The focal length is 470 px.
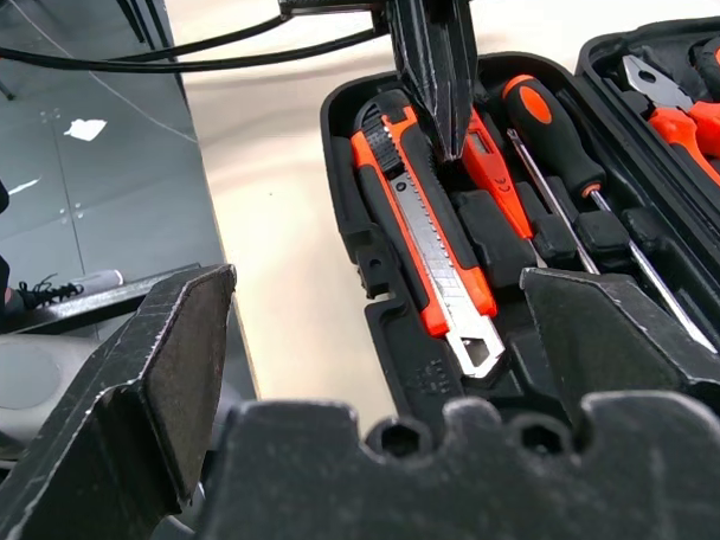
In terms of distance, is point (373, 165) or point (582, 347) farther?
point (373, 165)

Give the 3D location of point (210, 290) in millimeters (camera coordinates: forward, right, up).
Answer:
(86, -27, -4)

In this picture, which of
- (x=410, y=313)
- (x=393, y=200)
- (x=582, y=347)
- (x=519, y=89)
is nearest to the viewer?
(x=582, y=347)

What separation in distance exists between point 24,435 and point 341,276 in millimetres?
240

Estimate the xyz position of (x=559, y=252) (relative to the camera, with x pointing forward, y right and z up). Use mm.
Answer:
(196, 83, 7)

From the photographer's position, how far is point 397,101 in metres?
0.248

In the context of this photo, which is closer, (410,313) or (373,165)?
(410,313)

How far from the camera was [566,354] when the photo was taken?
0.280 feet

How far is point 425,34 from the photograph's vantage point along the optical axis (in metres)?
0.190

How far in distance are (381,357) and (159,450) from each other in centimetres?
11.2

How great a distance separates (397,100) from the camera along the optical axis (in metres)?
0.249

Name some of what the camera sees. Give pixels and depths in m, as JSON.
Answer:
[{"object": "tester screwdriver", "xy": [489, 164], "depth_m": 0.225}]

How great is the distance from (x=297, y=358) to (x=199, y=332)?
0.121 m

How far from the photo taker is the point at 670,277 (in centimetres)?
19.7

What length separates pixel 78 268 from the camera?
1.052 metres

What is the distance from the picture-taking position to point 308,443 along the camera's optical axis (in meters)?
0.049

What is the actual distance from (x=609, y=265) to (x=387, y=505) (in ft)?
0.612

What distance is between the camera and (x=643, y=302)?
7.1 cm
